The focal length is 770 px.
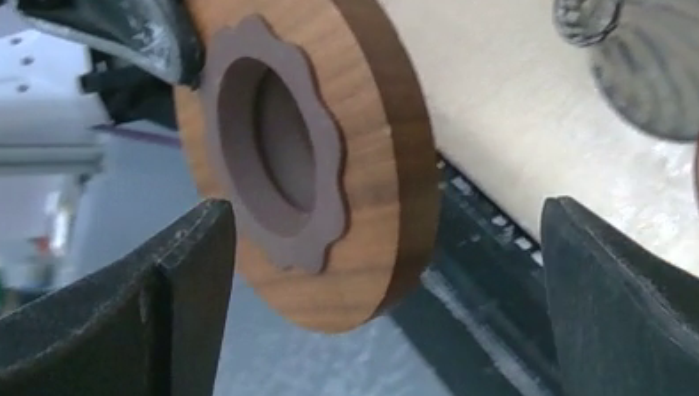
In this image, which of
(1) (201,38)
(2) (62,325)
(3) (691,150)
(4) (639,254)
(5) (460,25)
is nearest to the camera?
(2) (62,325)

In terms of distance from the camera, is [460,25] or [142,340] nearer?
[142,340]

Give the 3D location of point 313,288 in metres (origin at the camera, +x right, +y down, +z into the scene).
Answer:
(-0.009, 0.022, 0.195)

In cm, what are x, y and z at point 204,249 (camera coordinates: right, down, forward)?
(-2.2, 0.8, 12.3)

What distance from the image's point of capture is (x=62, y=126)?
1.700ft

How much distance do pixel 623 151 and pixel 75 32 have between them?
26.3cm

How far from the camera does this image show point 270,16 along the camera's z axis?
178 millimetres

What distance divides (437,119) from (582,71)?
0.365 ft

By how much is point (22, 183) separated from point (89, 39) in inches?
32.79

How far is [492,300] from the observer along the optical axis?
44.8cm

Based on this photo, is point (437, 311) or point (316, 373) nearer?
point (437, 311)

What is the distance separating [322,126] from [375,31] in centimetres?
2.5

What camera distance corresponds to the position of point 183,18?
0.679ft

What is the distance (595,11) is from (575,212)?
186mm

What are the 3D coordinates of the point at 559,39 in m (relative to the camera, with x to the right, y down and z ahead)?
(0.113, -0.085, 0.402)

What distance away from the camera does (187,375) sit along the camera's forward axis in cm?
11.7

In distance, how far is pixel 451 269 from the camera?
47.0 cm

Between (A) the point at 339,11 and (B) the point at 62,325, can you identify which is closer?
(B) the point at 62,325

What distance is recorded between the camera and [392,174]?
0.159 meters

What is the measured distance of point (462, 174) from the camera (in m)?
0.467

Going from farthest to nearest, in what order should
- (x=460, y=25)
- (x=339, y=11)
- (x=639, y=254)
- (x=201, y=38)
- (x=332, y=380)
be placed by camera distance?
(x=332, y=380), (x=460, y=25), (x=201, y=38), (x=339, y=11), (x=639, y=254)

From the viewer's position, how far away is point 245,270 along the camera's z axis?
22.0 cm

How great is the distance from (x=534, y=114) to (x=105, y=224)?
60.8 centimetres
